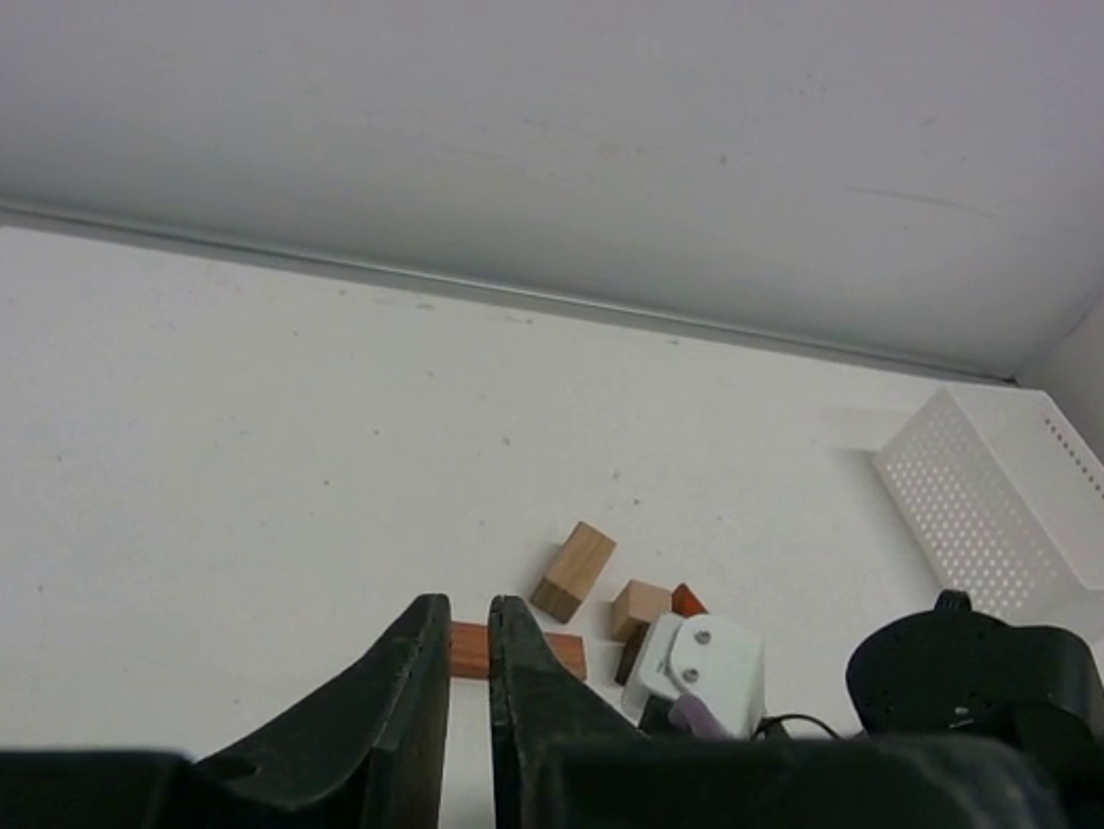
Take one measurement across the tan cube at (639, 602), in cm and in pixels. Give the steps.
True span ≈ 3.9 cm
Edge pixels: (610, 626), (659, 588)
Span in pixels = √((659 − 610)² + (626 − 588)²) = 62 px
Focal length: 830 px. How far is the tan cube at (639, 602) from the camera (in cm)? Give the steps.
Depth = focal length × true span / span in pixels = 830 × 3.9 / 62 = 52.2 cm
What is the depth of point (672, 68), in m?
0.65
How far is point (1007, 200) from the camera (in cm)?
78.9
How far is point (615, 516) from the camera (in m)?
0.60
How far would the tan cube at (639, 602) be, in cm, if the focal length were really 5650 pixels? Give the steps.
Depth = focal length × true span / span in pixels = 5650 × 3.9 / 62 = 355.4 cm
